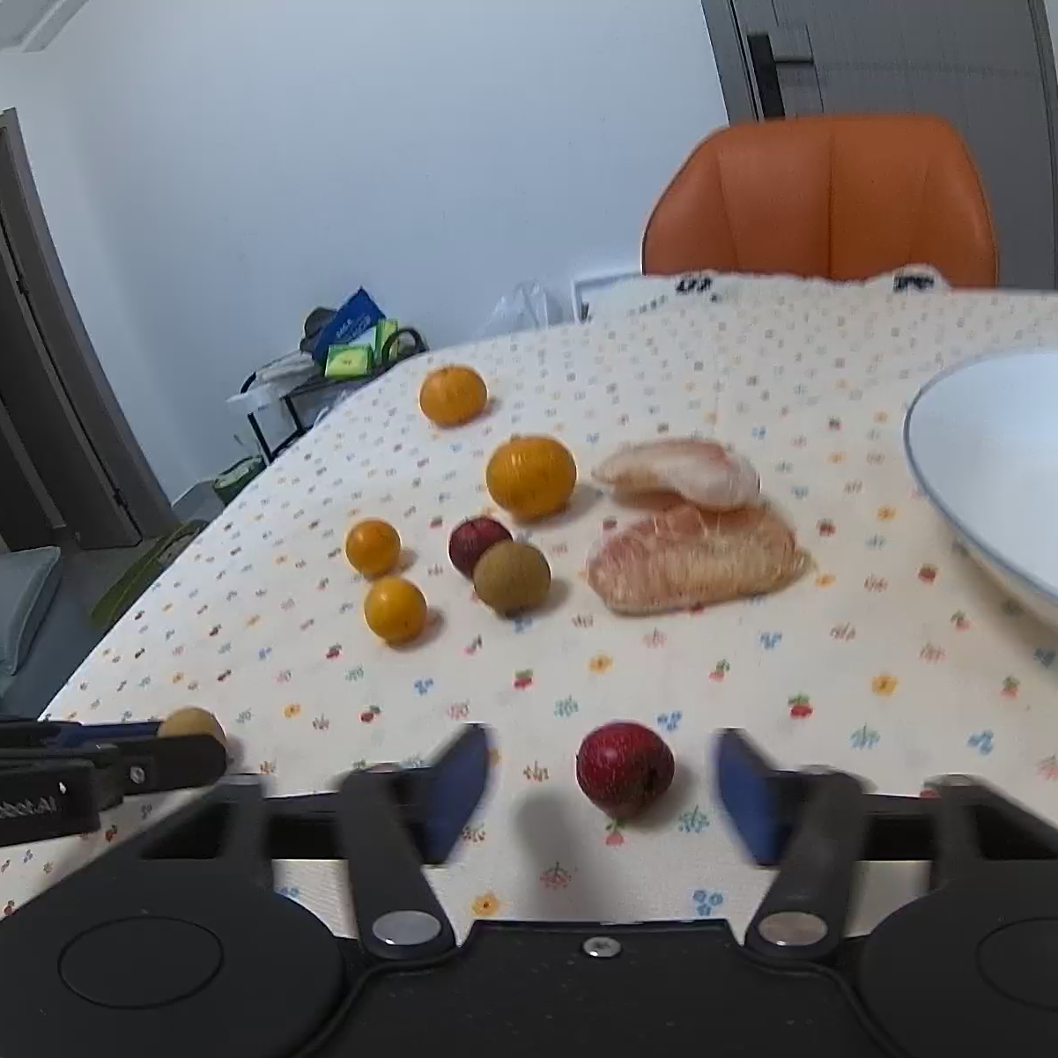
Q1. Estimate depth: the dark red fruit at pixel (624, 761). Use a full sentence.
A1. Measured from the camera, the dark red fruit at pixel (624, 761) is 155 mm away.

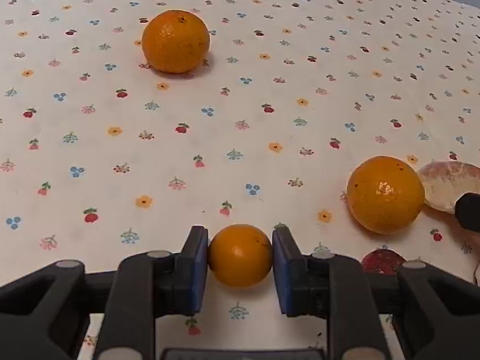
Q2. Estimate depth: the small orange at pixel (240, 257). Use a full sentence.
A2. Measured from the camera, the small orange at pixel (240, 257) is 144 mm away.

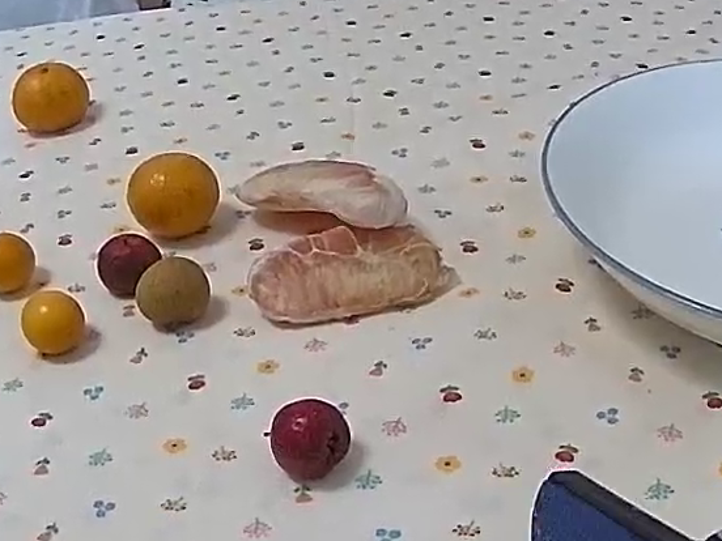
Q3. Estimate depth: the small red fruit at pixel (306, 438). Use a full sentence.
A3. Measured from the camera, the small red fruit at pixel (306, 438) is 286 mm away.

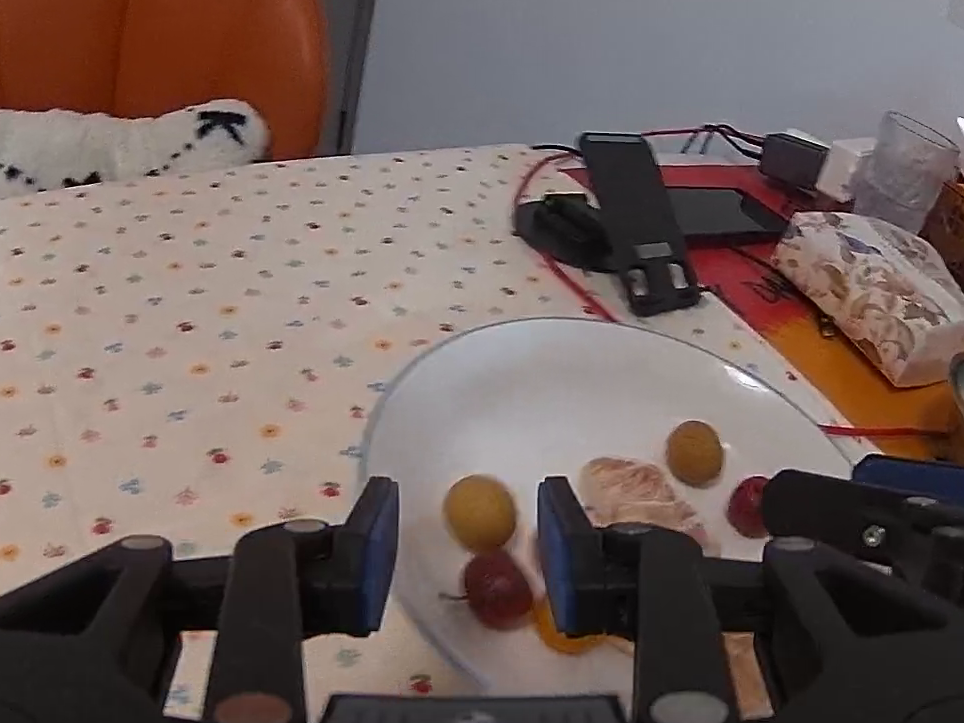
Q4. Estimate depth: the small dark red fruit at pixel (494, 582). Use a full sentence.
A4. Measured from the camera, the small dark red fruit at pixel (494, 582) is 228 mm away.

